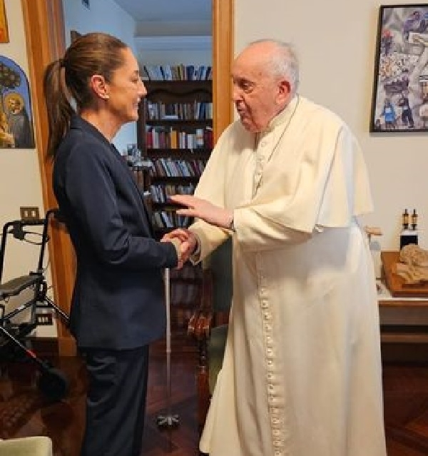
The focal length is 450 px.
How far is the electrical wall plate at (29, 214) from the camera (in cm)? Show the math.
Edges: (19, 213), (39, 213)
Actual size ≈ 11.4 cm
Size in pixels = 39 - 19 = 20 px
Distance from the camera = focal length × actual size / size in pixels = 450 × 11.4 / 20 = 256.5 cm
